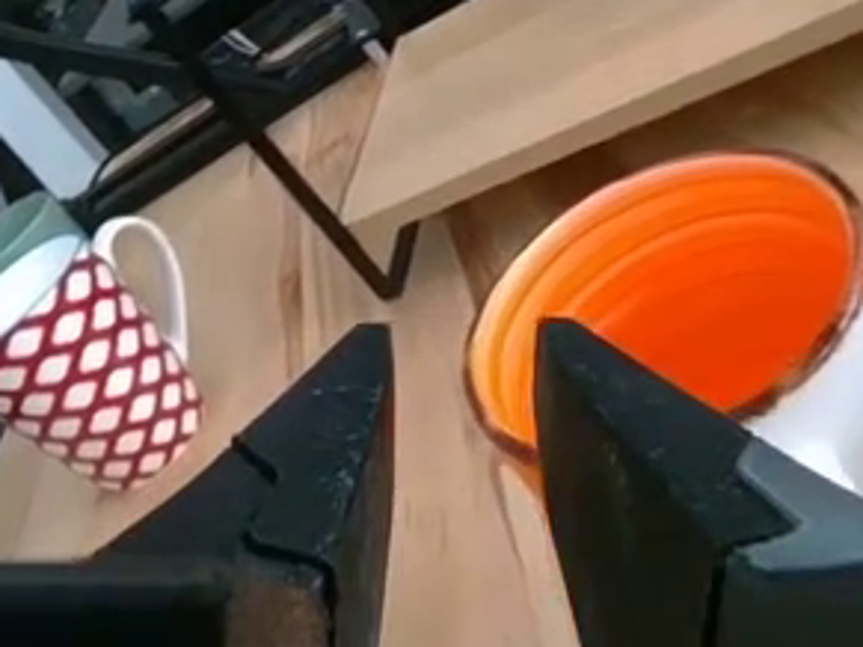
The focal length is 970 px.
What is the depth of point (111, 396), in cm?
43.3
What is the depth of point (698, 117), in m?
0.427
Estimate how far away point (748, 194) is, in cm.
21.6
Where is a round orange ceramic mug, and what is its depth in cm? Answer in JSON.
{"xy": [716, 265], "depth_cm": 23.0}
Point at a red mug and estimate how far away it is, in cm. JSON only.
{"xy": [54, 345], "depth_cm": 41.4}
